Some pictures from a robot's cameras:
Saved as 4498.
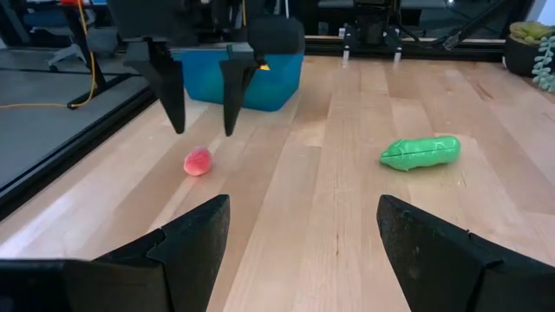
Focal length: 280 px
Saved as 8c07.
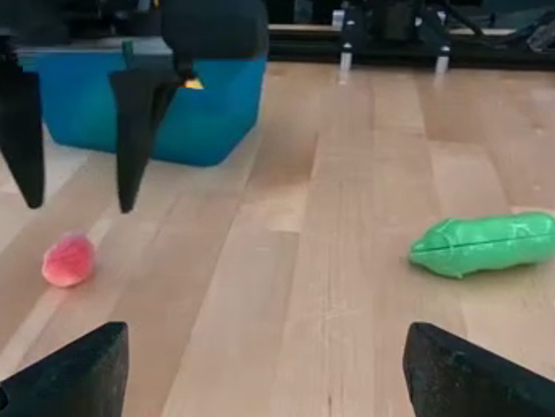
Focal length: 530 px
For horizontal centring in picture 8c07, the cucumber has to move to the left.
